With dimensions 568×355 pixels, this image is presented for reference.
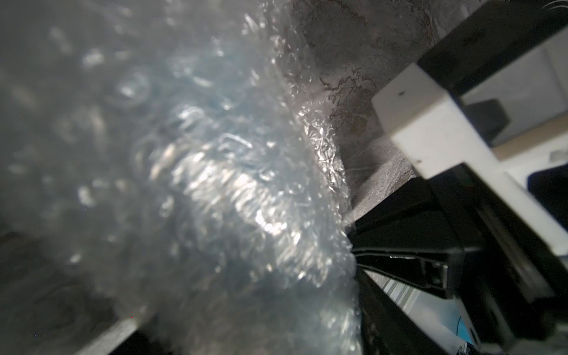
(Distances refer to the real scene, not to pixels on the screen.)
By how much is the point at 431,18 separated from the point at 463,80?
210 mm

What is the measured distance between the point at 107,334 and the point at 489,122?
0.556 ft

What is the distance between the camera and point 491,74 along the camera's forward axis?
0.061m

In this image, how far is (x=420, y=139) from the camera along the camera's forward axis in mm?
73

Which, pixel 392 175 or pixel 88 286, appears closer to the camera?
pixel 88 286

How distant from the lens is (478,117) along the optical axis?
6.7cm

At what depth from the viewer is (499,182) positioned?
0.245ft

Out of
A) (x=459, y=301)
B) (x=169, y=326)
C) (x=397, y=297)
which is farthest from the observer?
(x=397, y=297)

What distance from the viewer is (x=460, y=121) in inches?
2.69

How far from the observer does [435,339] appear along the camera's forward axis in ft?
1.282

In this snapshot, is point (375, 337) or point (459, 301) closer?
point (375, 337)

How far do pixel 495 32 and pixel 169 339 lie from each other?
0.138 m

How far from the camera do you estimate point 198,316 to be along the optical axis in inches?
2.69

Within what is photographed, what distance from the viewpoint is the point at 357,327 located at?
0.084 metres

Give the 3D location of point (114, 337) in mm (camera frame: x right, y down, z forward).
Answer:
(-75, 70, 89)

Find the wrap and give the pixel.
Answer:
[215, 184]

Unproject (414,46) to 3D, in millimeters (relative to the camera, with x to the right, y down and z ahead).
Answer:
(132, -114, 195)

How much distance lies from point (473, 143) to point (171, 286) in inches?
4.61
